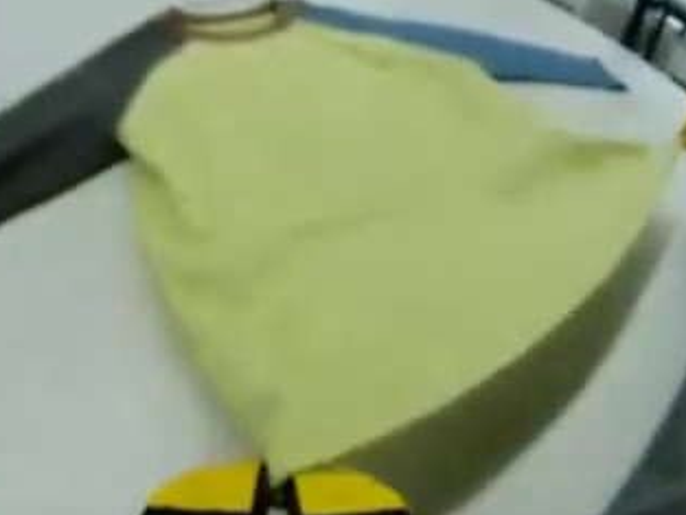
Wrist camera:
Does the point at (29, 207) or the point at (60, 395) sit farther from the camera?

the point at (29, 207)

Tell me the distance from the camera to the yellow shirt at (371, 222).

23.2 centimeters

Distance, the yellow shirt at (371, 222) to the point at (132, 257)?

11.9 centimeters

